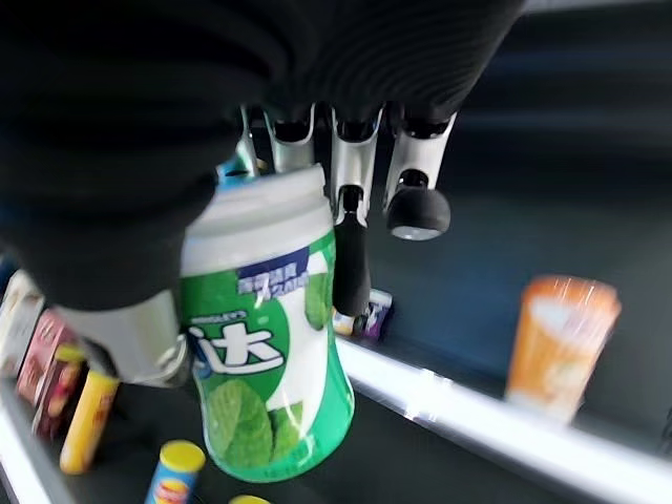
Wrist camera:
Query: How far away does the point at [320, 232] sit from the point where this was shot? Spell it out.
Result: ninety-five millimetres
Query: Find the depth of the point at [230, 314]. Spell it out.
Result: eighty-eight millimetres
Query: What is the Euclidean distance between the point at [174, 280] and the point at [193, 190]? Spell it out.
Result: twenty-three millimetres
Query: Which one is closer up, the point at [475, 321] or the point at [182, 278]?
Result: the point at [182, 278]
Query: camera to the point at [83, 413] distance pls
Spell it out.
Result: five hundred forty-two millimetres
